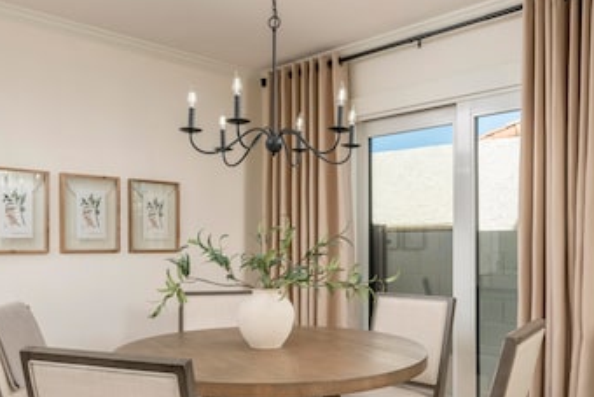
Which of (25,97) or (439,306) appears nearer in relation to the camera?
(439,306)

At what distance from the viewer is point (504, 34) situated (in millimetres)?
3262

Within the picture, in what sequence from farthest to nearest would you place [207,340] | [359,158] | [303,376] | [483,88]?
[359,158] → [483,88] → [207,340] → [303,376]

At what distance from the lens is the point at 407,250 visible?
12.4 ft

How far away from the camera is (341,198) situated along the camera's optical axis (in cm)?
390

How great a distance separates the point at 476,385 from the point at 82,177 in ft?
8.59

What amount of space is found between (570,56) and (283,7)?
5.00 feet

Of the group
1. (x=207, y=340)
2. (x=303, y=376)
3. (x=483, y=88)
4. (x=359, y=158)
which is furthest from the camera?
(x=359, y=158)

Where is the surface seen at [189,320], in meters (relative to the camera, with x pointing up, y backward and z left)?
(-0.65, -3.08, 0.57)

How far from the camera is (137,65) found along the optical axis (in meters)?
3.94

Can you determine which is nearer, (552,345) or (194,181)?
(552,345)

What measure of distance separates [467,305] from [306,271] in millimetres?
1420

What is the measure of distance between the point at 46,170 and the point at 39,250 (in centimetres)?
46

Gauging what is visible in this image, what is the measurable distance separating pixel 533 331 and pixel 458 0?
2.13 meters

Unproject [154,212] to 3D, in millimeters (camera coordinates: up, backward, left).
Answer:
(-102, -3941, 940)

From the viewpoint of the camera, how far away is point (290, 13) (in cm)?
347

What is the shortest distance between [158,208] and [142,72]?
888 mm

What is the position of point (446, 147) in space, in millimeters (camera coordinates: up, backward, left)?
(299, -3600, -908)

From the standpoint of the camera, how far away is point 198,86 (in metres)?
4.29

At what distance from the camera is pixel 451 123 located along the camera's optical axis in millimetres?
3557

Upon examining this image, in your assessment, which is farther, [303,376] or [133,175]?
[133,175]

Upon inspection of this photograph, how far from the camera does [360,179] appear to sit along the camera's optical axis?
4057mm

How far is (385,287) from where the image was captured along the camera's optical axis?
390 centimetres
